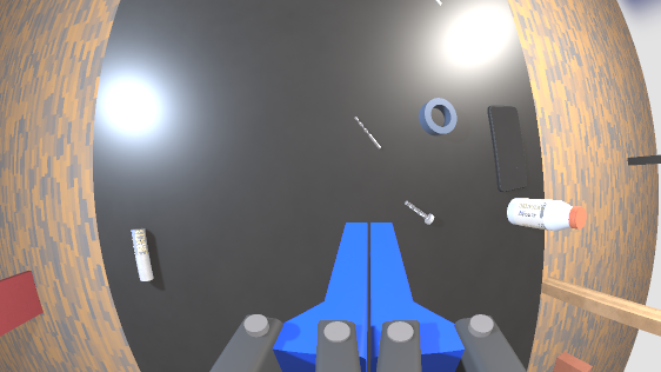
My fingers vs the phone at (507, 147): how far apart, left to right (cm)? Should be 22.6 centimetres right.
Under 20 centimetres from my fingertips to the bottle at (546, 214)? no
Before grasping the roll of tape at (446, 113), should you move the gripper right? yes
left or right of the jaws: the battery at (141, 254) Pretty sure it's left.
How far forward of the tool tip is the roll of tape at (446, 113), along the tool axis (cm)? About 30.2 centimetres, forward only.
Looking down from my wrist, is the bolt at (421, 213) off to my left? no
